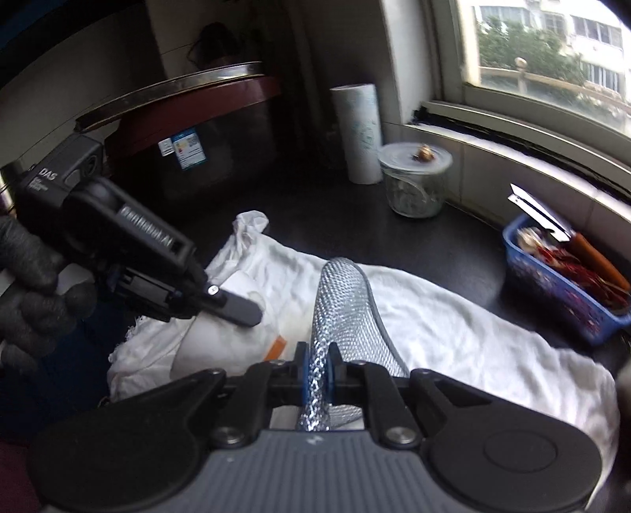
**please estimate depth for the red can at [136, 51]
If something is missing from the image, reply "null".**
null

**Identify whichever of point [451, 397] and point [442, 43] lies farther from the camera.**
point [442, 43]

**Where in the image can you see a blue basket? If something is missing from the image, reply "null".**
[564, 284]

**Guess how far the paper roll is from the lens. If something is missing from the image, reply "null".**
~44.1 centimeters

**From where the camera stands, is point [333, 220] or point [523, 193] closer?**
point [523, 193]

